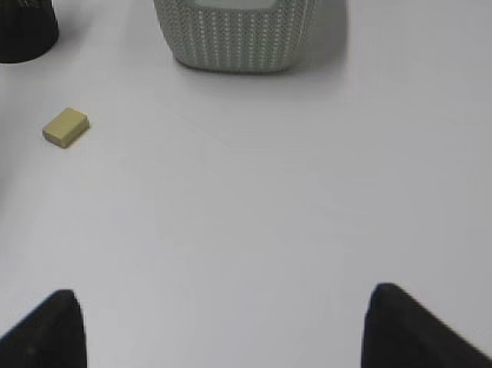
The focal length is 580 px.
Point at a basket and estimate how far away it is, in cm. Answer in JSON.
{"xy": [250, 27], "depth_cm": 47.1}
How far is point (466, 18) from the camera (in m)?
0.563
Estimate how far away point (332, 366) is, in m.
0.353
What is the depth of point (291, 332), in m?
0.367
